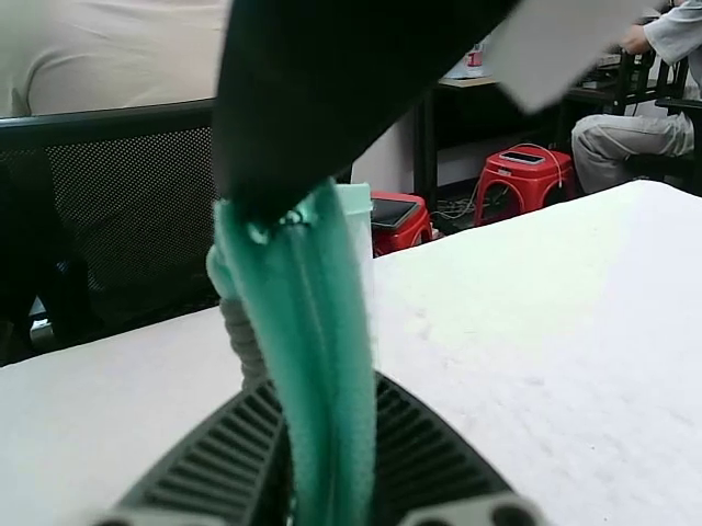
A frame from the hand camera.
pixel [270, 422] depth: 100 mm
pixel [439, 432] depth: 99 mm
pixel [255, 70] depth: 68 mm
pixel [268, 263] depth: 87 mm
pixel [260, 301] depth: 89 mm
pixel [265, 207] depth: 85 mm
